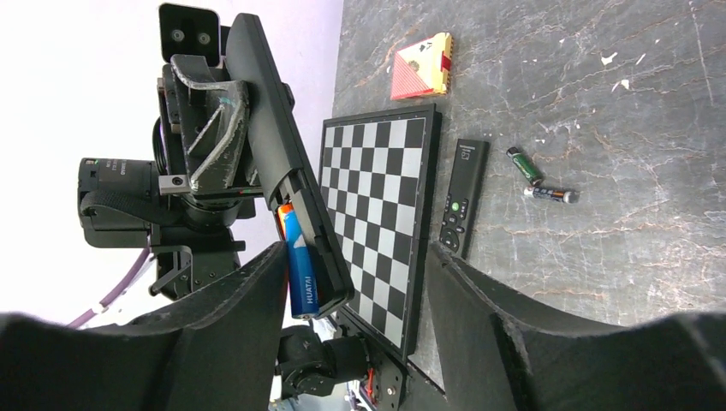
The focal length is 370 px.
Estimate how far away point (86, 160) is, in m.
0.27
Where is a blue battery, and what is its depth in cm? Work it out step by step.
Pixel: (303, 287)
Edges: (296, 217), (306, 318)
Apparent size = √((306 − 296)² + (318 − 217)²) = 101 px
Actual size ≈ 4.0 cm
Distance = focal length × actual size ÷ apparent size = 370 × 4.0 ÷ 101 = 14.7 cm
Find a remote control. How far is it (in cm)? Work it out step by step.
Pixel: (473, 149)
Edges: (447, 194), (478, 200)
Apparent size = √((478 − 447)² + (200 − 194)²) = 32 px
Actual size ≈ 3.5 cm
Distance = focal length × actual size ÷ apparent size = 370 × 3.5 ÷ 32 = 40.5 cm
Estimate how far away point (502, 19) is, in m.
0.36
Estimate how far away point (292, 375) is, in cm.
46.7
